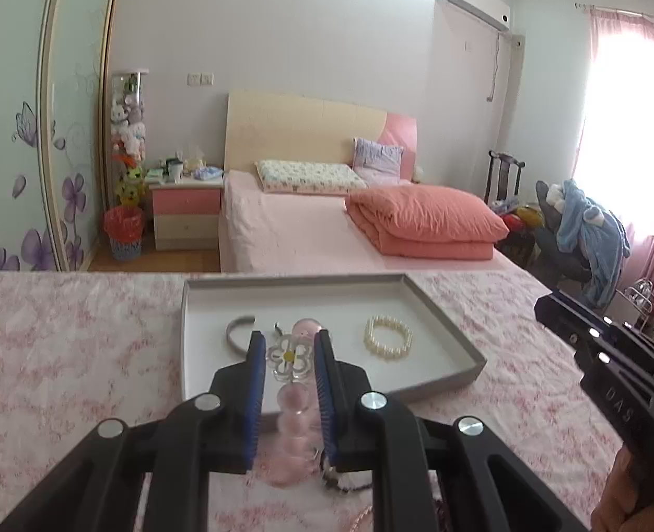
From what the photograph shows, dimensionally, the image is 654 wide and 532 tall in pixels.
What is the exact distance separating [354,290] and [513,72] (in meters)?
3.35

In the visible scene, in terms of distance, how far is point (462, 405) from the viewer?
315 mm

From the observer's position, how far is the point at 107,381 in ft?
0.82

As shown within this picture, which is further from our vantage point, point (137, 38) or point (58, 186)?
point (137, 38)

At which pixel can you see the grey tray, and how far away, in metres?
(443, 382), 0.308 metres

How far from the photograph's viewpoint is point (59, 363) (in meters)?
0.24

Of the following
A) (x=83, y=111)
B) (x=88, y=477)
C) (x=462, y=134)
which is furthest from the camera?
(x=462, y=134)

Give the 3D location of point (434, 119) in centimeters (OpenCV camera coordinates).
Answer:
(96.5, -125.1, 247.5)

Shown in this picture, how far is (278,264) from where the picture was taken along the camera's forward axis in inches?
44.72

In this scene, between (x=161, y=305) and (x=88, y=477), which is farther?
(x=161, y=305)

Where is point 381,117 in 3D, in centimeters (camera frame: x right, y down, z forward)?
(44.2, -112.7, 226.4)

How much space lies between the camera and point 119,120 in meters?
1.52

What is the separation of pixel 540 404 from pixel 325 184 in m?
1.72

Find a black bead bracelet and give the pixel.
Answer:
(344,484)

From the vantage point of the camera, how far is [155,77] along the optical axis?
5.382 ft

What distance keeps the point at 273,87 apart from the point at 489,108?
82.93 inches

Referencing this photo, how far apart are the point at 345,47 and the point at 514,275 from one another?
6.842 feet

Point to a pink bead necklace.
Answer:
(293,412)

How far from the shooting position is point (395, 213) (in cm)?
127.8

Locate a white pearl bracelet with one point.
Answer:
(388, 337)

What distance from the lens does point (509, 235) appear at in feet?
7.14
